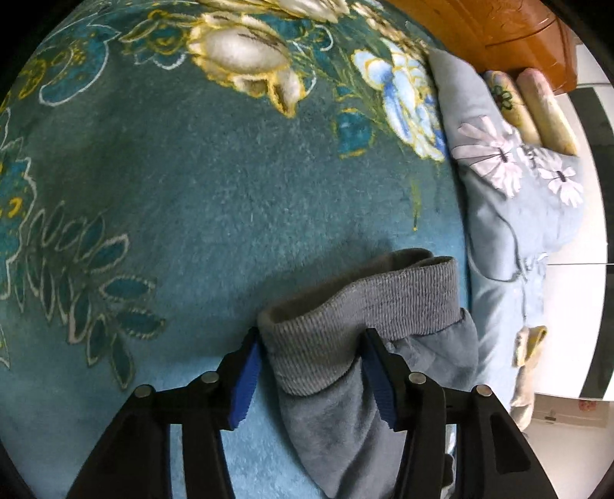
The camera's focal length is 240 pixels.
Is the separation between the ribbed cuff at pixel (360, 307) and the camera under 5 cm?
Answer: no
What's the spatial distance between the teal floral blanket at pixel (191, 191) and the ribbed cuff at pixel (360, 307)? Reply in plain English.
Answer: The ribbed cuff at pixel (360, 307) lies at a distance from the teal floral blanket at pixel (191, 191) of about 11 cm.
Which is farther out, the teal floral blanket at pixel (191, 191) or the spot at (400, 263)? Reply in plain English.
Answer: Seen from the camera, of the teal floral blanket at pixel (191, 191) and the spot at (400, 263) the further one is the spot at (400, 263).
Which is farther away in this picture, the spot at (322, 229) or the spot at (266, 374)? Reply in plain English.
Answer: Of the spot at (322, 229) and the spot at (266, 374), the one with the larger depth is the spot at (322, 229).
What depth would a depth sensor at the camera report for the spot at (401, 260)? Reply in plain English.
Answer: The camera is separated from the spot at (401, 260) by 16 cm.
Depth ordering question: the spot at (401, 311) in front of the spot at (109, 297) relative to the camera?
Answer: no
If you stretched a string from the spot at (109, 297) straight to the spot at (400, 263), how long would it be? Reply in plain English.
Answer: A straight line from the spot at (109, 297) to the spot at (400, 263) would be 18 cm long.
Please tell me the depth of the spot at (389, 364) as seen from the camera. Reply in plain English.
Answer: Relative to the camera, the spot at (389, 364) sits at a depth of 9 cm.
